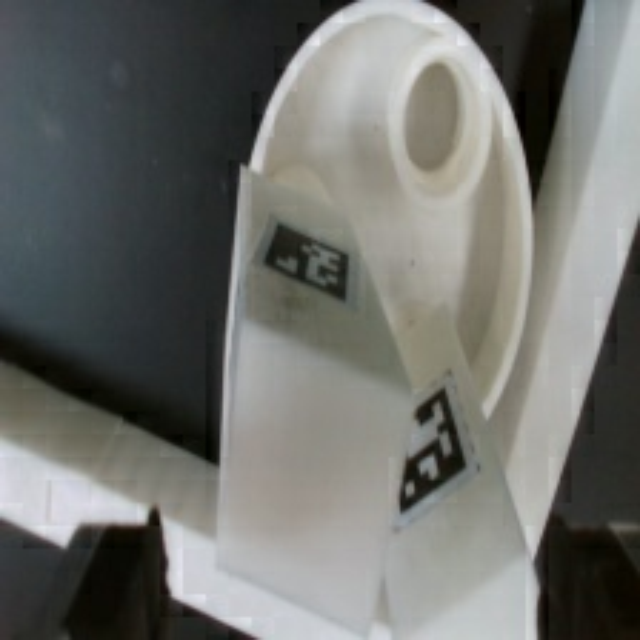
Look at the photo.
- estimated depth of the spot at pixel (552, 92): 0.176 m
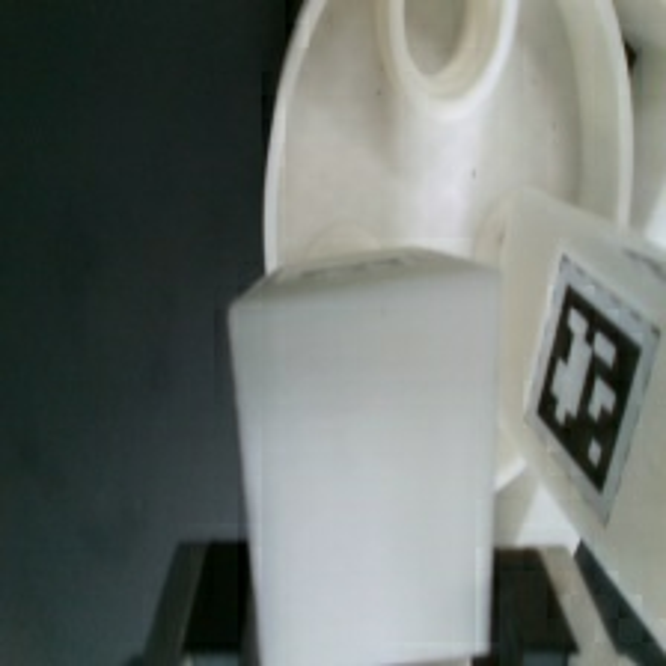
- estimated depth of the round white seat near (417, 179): 0.144 m
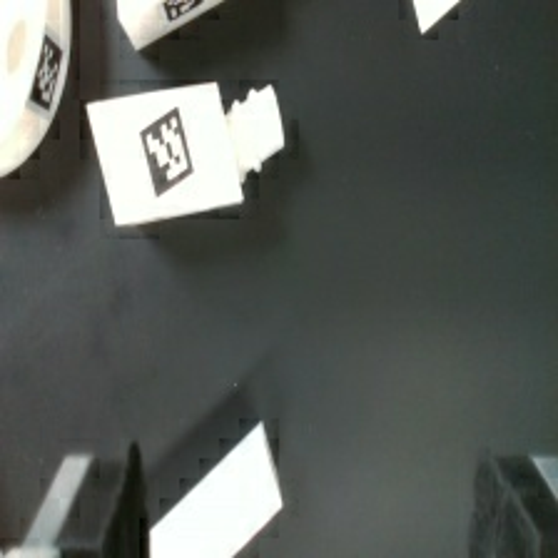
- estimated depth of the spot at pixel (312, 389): 0.246 m
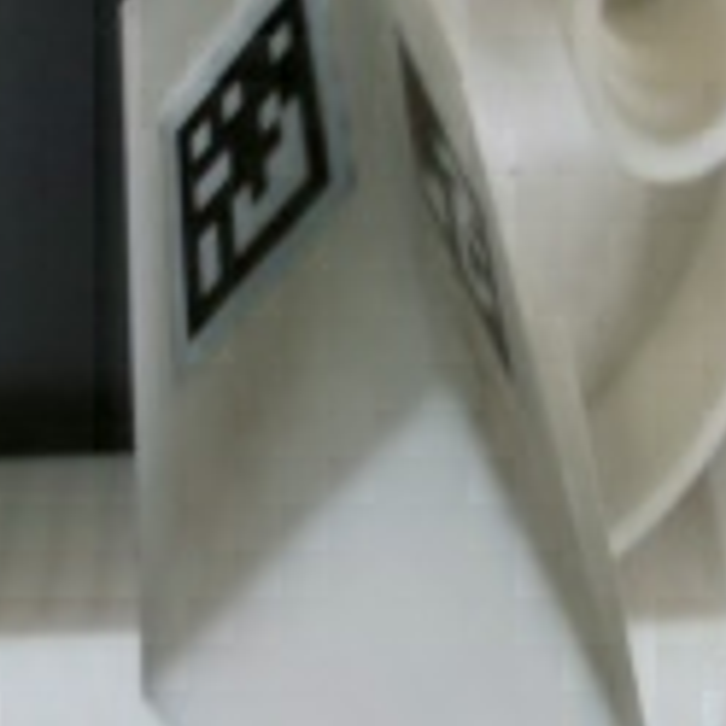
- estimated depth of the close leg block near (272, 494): 0.085 m
